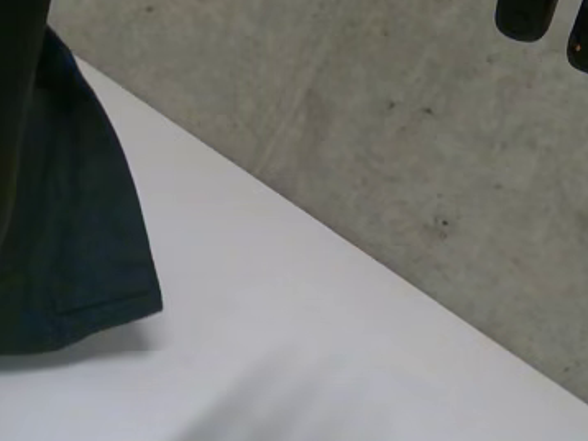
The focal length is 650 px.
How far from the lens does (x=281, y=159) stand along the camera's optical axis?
735 mm

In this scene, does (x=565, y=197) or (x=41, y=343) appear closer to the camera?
(x=41, y=343)

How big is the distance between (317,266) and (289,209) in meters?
0.102

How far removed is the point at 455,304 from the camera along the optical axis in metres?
0.686

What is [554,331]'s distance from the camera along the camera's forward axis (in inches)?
25.70

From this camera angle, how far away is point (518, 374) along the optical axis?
63.4 centimetres

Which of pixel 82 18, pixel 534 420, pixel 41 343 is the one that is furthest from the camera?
pixel 82 18

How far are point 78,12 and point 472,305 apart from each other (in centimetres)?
58.4

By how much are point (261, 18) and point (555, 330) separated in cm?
45.5

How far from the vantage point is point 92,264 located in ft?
1.249

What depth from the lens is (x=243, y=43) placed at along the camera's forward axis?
724 mm

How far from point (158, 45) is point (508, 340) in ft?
1.698

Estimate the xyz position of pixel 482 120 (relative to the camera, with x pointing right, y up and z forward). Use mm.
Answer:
(189, 100, 639)

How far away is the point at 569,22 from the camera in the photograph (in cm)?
58.9

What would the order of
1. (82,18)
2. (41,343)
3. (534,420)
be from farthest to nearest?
(82,18) → (534,420) → (41,343)

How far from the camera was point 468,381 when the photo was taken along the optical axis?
578mm

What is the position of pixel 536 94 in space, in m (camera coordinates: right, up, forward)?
(0.235, 0.123, 0.614)

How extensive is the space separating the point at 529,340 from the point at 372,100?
0.300 metres

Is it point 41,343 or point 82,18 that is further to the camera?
point 82,18

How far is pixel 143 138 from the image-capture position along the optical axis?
70.5cm

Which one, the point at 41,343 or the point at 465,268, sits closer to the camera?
the point at 41,343

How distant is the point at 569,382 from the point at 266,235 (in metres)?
0.347

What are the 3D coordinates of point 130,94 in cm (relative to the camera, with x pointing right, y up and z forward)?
(-19.5, 15.2, 78.5)
